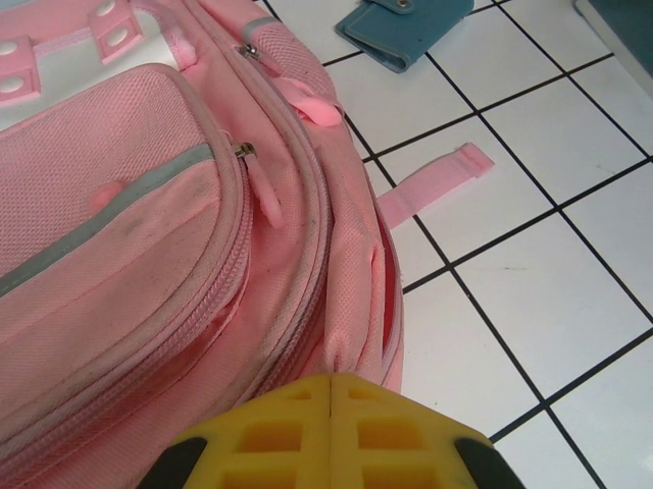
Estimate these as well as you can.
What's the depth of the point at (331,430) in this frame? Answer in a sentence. The point at (331,430) appears at a camera distance of 6.6 cm.
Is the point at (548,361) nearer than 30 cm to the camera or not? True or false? True
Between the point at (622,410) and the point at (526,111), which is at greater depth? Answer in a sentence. From the camera's viewpoint, the farther of the point at (622,410) and the point at (526,111) is the point at (526,111).
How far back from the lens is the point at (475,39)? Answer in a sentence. The camera sees the point at (475,39) at a depth of 36.4 cm.
